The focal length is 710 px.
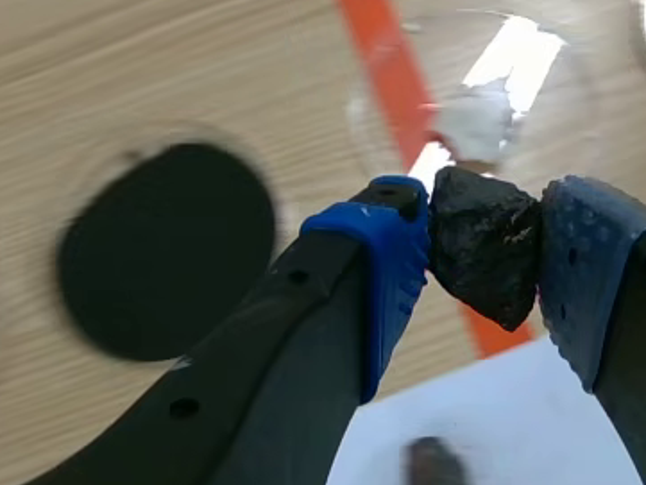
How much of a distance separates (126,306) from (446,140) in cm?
12.5

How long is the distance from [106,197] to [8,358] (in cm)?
6.4

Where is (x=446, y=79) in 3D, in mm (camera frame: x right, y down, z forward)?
(47, -62, 264)

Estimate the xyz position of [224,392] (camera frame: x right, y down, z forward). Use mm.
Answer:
(-11, 17, 82)

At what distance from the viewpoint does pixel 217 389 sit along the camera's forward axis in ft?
0.271

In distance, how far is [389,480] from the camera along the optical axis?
228 mm

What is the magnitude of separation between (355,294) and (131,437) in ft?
0.153

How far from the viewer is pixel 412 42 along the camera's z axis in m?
0.270

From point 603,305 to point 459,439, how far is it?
12.5 centimetres

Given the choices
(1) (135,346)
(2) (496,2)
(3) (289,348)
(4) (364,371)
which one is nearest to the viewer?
(3) (289,348)

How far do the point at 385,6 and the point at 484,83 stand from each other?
5.7 centimetres

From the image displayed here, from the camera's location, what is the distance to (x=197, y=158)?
266mm

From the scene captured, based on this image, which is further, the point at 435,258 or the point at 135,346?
the point at 135,346

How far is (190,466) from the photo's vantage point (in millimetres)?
72

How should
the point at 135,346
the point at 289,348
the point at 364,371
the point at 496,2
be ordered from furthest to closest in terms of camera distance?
the point at 496,2 → the point at 135,346 → the point at 364,371 → the point at 289,348

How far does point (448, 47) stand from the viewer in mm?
267

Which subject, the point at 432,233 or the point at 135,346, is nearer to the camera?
the point at 432,233

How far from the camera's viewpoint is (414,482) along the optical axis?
0.211m

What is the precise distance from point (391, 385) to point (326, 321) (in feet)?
0.459

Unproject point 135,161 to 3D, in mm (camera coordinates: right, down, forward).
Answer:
(-69, -30, 270)

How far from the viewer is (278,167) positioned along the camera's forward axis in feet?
0.864

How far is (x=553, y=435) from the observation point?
0.224m

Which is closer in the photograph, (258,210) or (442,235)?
(442,235)
